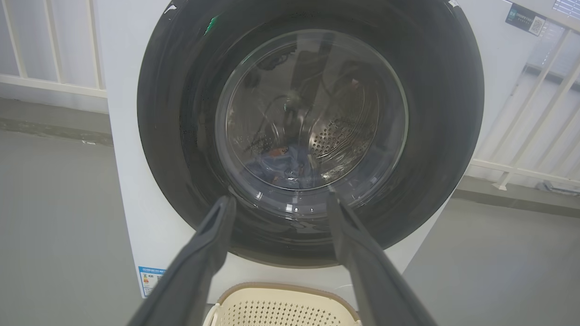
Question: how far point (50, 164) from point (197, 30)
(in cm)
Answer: Close to 100.0 centimeters.

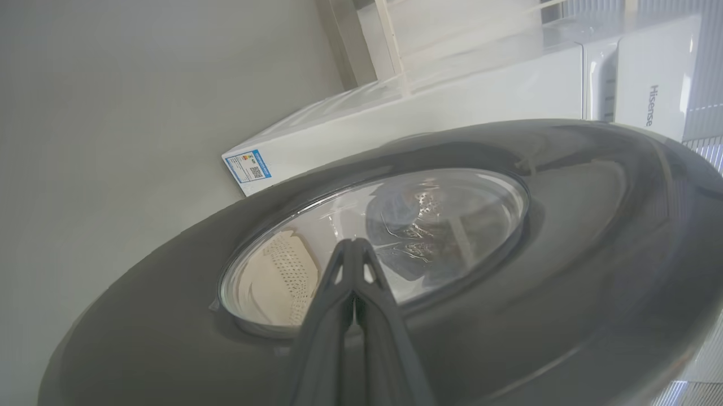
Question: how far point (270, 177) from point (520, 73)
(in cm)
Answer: Close to 50.8 centimeters.

